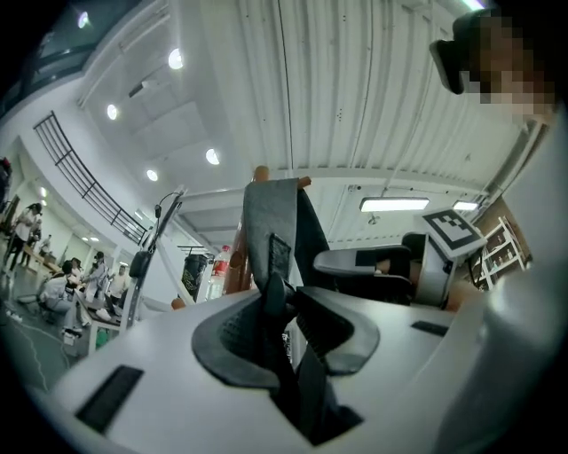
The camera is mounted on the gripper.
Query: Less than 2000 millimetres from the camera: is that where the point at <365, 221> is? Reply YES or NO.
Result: NO.
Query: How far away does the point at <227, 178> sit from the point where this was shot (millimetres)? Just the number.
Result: 1348
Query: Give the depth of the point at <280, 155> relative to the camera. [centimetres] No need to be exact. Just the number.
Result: 138
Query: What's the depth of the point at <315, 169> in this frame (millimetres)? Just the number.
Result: 1490
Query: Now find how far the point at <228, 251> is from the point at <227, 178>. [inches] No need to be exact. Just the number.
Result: 44
